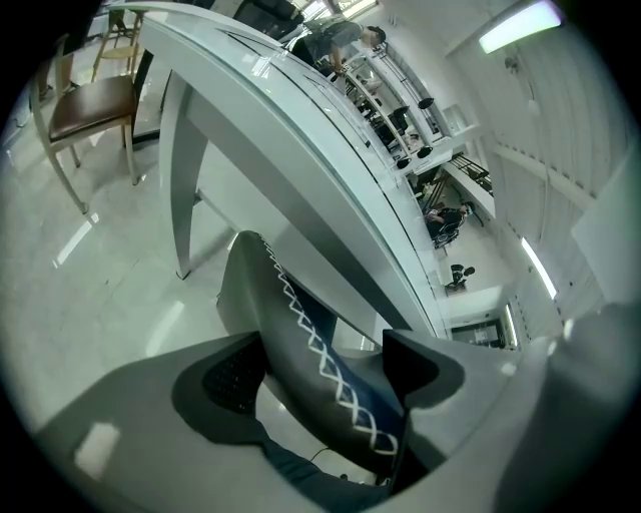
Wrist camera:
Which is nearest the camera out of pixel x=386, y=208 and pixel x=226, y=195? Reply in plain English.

Of pixel x=386, y=208 and pixel x=226, y=195, the shallower in depth is pixel x=386, y=208.

